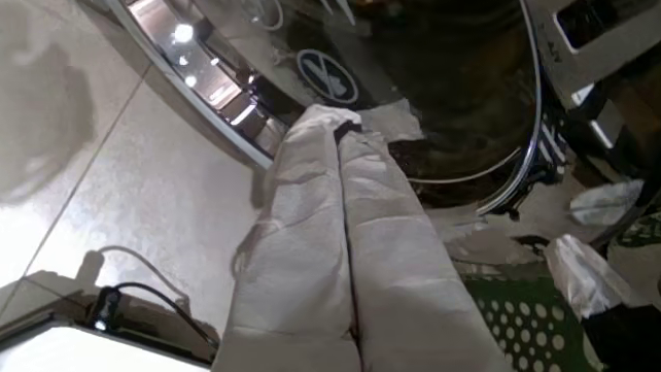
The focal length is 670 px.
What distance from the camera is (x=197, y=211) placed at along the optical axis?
1124 millimetres

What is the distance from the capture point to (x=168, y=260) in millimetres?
1101

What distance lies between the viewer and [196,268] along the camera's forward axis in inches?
44.04

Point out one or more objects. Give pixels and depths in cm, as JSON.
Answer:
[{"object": "green laundry basket", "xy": [542, 338], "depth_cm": 100.9}]

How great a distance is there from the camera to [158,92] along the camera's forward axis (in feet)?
3.64

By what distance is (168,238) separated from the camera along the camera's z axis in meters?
1.10

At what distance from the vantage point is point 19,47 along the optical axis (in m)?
1.03

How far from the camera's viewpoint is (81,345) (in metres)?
0.77

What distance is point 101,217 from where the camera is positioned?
1.06 m
